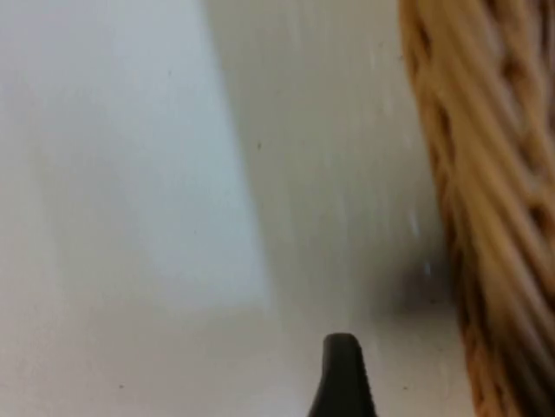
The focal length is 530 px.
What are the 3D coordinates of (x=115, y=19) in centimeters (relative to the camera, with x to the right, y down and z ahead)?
(-4.1, -5.0, 13.5)

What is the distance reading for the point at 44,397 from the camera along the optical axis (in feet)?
0.43

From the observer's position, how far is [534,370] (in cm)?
10.6

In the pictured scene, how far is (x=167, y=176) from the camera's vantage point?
13.8 centimetres

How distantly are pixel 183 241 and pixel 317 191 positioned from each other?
39 mm

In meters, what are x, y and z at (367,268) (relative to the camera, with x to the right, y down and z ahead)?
(0.024, 0.014, 0.147)

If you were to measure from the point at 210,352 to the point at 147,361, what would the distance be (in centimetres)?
1.6

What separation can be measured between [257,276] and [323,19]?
0.235 ft

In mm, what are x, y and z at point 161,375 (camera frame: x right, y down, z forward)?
(-31, 41, 138)

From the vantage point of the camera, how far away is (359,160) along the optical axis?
146 millimetres

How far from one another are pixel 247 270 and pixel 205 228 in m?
0.02

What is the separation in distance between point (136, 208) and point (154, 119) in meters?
0.02

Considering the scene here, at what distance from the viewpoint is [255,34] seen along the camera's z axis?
14.2 cm

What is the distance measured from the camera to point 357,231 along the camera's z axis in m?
0.15

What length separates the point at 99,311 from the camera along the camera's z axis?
5.30 inches

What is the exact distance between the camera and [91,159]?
13.4 cm

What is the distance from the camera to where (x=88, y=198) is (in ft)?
0.44

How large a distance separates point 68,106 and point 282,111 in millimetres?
54
